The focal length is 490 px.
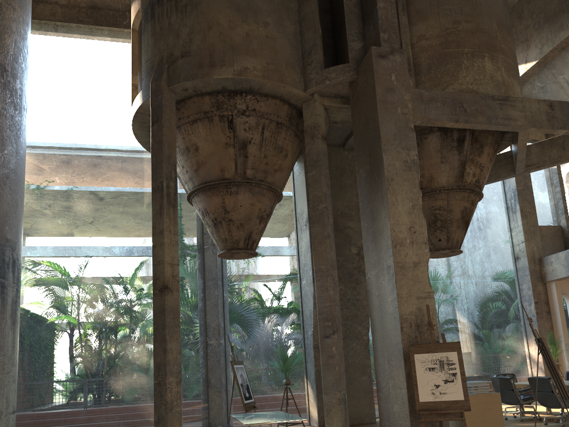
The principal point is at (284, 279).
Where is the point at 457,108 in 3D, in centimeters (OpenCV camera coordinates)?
(331, -327, 934)

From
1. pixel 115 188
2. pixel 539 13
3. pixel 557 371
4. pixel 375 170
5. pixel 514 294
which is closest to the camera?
pixel 557 371

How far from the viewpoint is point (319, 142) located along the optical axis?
914 centimetres

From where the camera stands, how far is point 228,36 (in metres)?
8.62

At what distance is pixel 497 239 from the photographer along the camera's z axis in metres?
57.3

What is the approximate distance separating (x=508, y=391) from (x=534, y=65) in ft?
31.5

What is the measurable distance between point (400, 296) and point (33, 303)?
3957cm

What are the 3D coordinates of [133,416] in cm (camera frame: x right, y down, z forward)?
(-1141, 1037, 3694)

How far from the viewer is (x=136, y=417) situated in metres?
37.3

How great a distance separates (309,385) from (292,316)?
36188 millimetres

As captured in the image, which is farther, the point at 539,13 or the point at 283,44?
the point at 539,13

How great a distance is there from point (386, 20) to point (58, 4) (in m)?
10.0

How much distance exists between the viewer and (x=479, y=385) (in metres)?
29.7

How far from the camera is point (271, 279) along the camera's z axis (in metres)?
53.6

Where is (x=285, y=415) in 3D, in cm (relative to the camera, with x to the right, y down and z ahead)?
(1, 227, 820)

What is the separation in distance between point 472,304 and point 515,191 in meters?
41.7

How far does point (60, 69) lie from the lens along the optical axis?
25.5m

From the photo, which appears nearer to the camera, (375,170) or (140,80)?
(375,170)

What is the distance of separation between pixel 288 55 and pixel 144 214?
42.6 meters

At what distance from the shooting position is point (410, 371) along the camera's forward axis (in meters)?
7.16

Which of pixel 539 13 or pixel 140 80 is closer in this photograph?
pixel 140 80

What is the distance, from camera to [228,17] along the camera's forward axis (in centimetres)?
869

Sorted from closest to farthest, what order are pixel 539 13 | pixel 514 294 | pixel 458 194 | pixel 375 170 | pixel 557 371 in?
pixel 557 371 → pixel 375 170 → pixel 458 194 → pixel 539 13 → pixel 514 294
